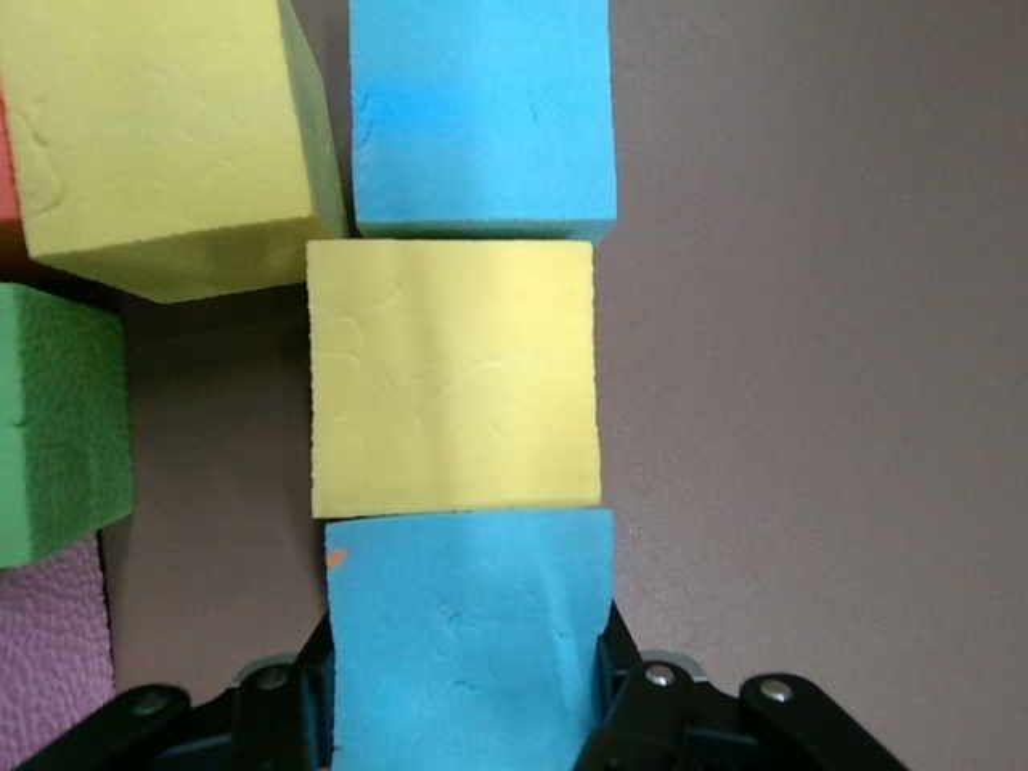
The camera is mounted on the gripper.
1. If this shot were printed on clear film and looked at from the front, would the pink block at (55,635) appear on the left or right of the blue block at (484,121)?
Left
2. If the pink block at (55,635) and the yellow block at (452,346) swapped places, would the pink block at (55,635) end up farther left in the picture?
No
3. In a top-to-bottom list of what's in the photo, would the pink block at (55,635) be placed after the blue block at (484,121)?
Yes
